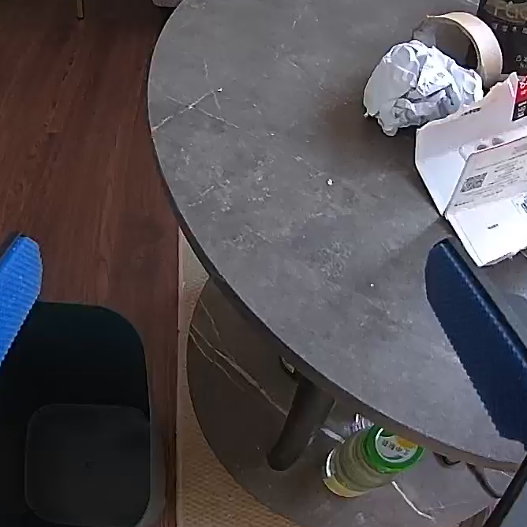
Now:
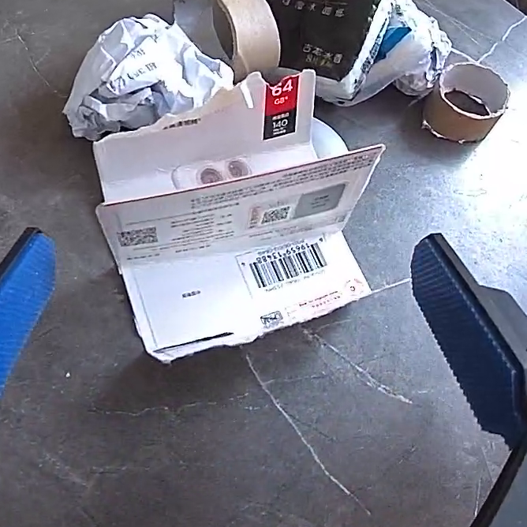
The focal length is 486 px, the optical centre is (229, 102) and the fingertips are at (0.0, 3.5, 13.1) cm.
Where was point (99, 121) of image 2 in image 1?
[409, 116]
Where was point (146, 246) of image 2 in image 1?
[473, 191]
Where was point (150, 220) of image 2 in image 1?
[485, 167]
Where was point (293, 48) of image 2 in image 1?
[507, 59]
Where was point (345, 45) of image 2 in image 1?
out of view
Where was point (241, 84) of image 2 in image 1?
[504, 82]
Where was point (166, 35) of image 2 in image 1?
[434, 54]
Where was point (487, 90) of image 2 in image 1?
out of view
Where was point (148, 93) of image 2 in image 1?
[443, 93]
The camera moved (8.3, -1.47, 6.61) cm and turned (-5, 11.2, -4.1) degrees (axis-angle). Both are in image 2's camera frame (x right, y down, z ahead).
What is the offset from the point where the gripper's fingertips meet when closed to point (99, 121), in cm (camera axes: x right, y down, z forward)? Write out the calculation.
In image 1: (409, 116)
Lens distortion: small
With the camera's turn undone = (409, 116) rotated by (5, -11.2, 4.1) degrees = (307, 83)
Disparity in x = 307 - 99 = 208 px
Pixels from centre = 307 - 229 = 78 px
Depth = (focal length × move right - pixels from centre × move ahead) / disparity = (486 × 8.3 - 78 × 6.61) / 208 = (4033.8 - 515.58) / 208 = 3518.22 / 208 = 16.9 cm
Right of the camera = (x - centre x) × depth / focal length = (99 - 229) × 16.9 / 486 = -4.5 cm
Down from the camera = (y - centre y) × depth / focal length = (121 - 102) × 16.9 / 486 = 0.7 cm
Offset = (right, down, depth) - fingertips = (-4.5, 0.7, 16.9) - (0.0, 3.5, 13.1) = (-4.5, -2.8, 3.8) cm
Between the fingers? no
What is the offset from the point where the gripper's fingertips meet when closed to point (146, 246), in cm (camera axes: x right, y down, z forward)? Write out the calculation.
In image 1: (473, 191)
Lens distortion: too large to triangulate
Estimated depth ≈ 13.0 cm
Right of the camera ≈ -2.3 cm
Down from the camera ≈ 4.0 cm
Offset = (right, down, depth) - fingertips = (-2.3, 4.0, 13.0) - (0.0, 3.5, 13.1) = (-2.3, 0.5, -0.1) cm
Between the fingers? maybe
